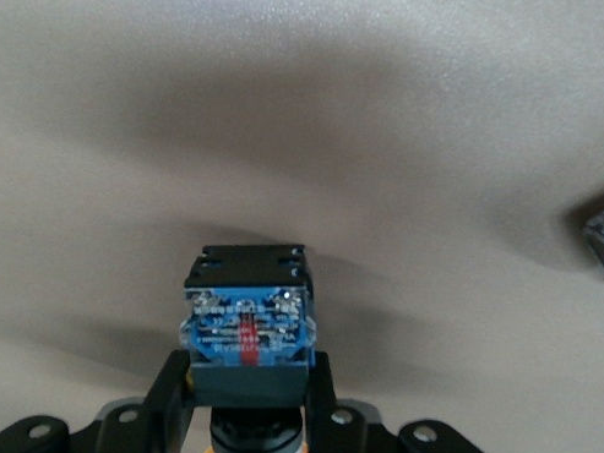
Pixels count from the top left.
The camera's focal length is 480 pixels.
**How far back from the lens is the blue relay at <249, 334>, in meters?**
approx. 0.130 meters

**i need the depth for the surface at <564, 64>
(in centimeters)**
approx. 12.8 centimeters

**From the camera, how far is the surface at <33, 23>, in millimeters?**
approx. 126 millimeters

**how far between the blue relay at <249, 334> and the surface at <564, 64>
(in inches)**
approx. 4.4 inches

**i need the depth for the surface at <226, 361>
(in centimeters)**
approx. 13.2 centimeters

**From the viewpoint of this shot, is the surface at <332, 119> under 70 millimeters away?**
nope

